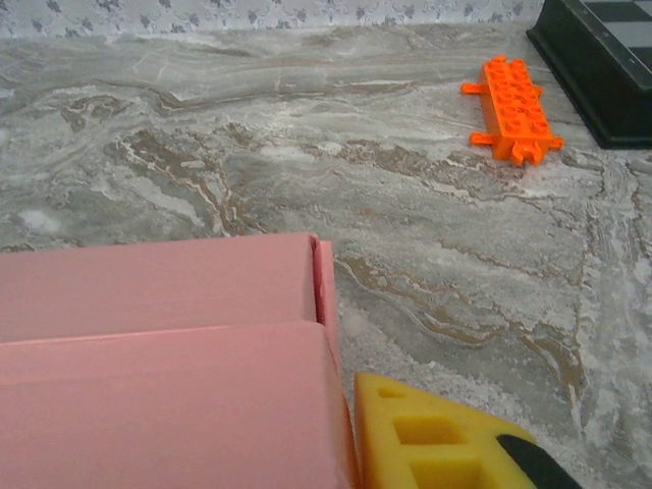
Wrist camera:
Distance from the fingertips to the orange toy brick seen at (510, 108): 24.4 centimeters.
